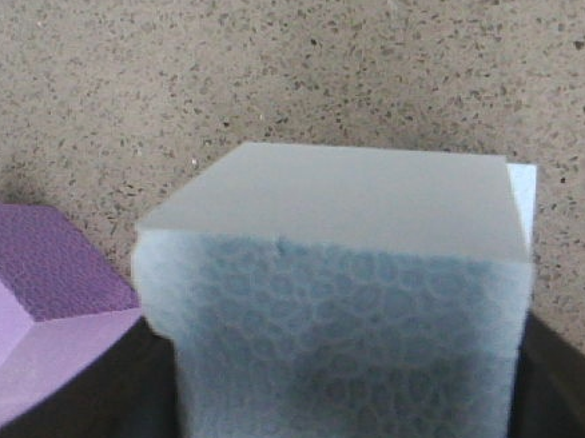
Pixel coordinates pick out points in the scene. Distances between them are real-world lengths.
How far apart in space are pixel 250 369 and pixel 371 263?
25mm

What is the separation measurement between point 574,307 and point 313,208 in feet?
0.46

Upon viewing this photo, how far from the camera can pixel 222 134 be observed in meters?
0.26

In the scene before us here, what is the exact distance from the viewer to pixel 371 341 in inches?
3.64

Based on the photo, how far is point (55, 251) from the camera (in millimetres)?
247

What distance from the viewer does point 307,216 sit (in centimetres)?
9.9

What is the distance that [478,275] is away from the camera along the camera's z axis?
8.7 centimetres

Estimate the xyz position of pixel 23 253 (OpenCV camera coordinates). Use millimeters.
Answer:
(-91, 11, 232)

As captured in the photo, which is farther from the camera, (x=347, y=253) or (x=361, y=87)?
(x=361, y=87)

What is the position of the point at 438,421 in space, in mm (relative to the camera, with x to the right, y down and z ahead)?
(21, 29, 95)

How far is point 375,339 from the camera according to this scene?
9.2cm

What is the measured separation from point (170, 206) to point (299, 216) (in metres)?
0.02

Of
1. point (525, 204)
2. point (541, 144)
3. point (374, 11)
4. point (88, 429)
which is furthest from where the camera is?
point (374, 11)

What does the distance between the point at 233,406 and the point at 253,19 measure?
7.33 inches

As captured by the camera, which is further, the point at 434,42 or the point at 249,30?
the point at 249,30

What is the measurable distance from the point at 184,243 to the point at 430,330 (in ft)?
0.12

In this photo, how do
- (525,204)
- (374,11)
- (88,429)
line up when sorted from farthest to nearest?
(374,11)
(525,204)
(88,429)

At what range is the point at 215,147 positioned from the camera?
10.07 inches

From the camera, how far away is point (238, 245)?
0.301ft

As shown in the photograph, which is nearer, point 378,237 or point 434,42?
point 378,237

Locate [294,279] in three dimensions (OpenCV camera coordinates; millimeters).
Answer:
(0, 8, 92)

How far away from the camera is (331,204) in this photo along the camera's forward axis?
0.10 meters
